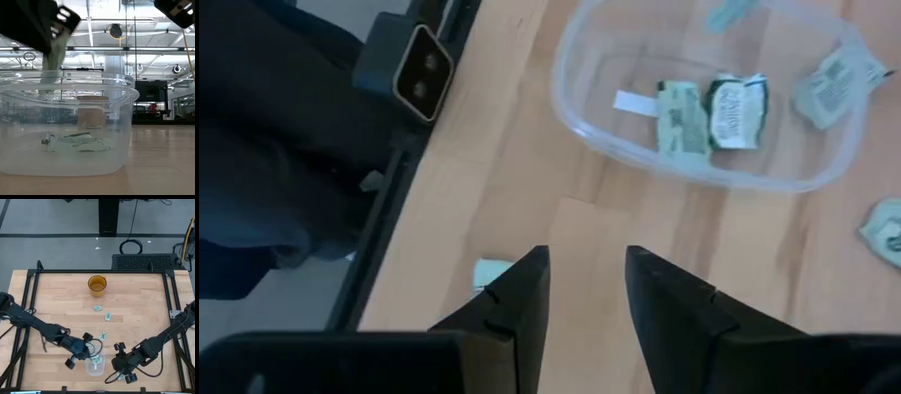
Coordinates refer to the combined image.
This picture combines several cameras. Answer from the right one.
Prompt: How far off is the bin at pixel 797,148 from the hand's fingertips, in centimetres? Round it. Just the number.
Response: 17

